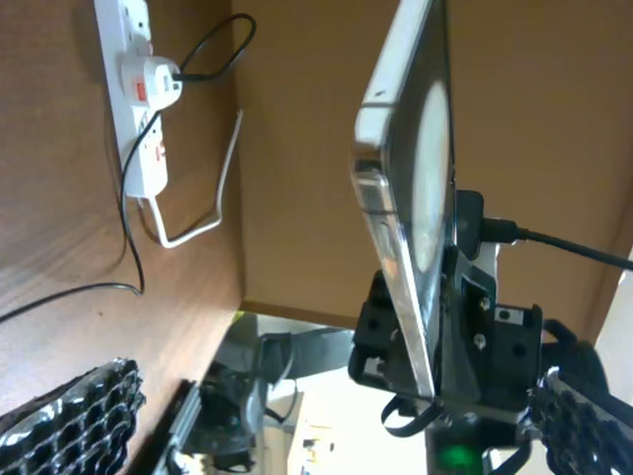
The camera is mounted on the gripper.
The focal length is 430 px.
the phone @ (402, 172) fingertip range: 4.9 cm.
